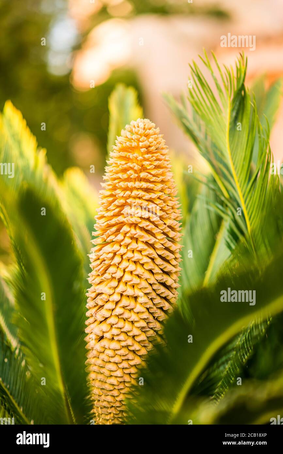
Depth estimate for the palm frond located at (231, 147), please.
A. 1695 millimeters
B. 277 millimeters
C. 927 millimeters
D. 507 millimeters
C.

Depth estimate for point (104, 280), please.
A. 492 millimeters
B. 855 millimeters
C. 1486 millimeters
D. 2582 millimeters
B.

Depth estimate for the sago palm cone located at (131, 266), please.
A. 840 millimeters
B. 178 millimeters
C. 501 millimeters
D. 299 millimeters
A.

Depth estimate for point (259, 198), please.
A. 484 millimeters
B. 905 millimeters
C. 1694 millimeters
B.

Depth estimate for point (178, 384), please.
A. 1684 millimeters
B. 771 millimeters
B.

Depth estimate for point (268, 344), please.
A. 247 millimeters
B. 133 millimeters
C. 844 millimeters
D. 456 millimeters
C.

